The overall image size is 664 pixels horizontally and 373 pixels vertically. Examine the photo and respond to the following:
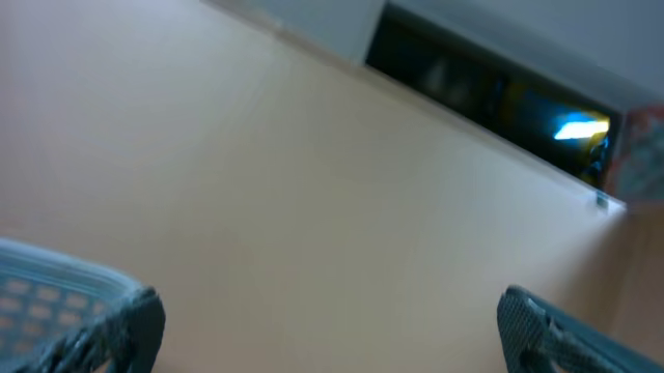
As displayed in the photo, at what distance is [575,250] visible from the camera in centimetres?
85.2

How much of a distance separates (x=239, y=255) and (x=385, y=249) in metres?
0.30

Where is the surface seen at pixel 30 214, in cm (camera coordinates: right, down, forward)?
(-51.3, 4.7, 56.6)

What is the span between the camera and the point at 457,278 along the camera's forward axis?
76.7 centimetres

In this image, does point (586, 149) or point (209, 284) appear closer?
point (209, 284)

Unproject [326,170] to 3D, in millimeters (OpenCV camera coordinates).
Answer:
(-13, -34, 693)

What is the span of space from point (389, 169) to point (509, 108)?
2097 millimetres

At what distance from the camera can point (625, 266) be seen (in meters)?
0.90

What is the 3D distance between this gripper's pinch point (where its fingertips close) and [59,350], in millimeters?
60

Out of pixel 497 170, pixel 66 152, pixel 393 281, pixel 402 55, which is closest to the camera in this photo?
pixel 66 152

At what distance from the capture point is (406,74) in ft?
7.54

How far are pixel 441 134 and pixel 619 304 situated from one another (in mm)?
692

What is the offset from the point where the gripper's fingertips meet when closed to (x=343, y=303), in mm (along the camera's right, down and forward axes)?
(25, 209, 608)

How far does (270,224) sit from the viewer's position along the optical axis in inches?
26.16

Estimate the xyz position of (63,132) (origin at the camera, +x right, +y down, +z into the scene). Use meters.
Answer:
(-0.466, -0.096, 0.577)

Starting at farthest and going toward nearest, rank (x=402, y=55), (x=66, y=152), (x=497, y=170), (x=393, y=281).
(x=402, y=55)
(x=497, y=170)
(x=393, y=281)
(x=66, y=152)

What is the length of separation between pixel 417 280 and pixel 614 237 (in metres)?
0.58

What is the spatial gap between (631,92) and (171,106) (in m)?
2.67

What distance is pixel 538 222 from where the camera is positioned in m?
0.82

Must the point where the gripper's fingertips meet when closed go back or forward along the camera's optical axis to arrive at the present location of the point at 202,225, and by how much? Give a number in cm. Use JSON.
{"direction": "forward", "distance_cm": 54.1}

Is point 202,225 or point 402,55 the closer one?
point 202,225

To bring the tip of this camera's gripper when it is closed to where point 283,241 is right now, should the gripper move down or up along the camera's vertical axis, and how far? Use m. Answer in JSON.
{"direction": "down", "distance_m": 0.075}

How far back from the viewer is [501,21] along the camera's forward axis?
205.8 cm

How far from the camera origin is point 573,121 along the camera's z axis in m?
2.36

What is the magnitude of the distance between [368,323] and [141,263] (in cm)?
46.6

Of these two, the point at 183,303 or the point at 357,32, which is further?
the point at 357,32

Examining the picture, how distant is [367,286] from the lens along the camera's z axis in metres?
0.71
